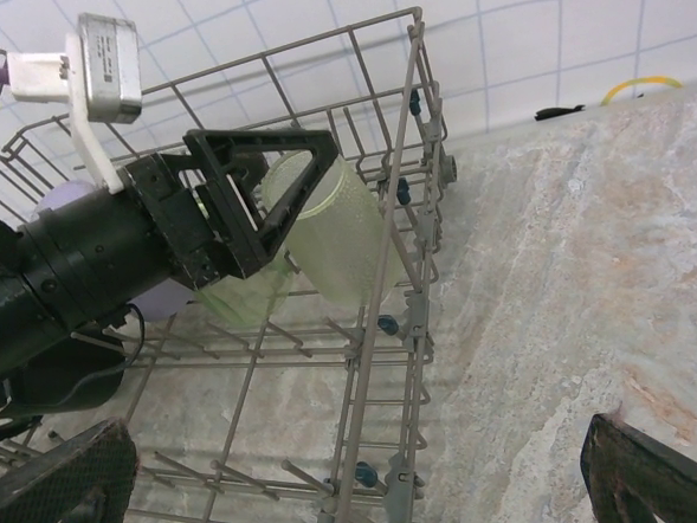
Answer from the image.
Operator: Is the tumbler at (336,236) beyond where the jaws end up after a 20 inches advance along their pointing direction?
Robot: no
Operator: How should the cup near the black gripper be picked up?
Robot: Grip it gently by its side or rim and lift it clear of the rack's wires before moving it away.
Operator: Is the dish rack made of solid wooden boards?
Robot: No, the rack is made of thin wire bars with gaps between them.
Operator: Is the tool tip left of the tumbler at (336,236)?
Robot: no
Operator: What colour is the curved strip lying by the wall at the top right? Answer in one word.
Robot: Yellow
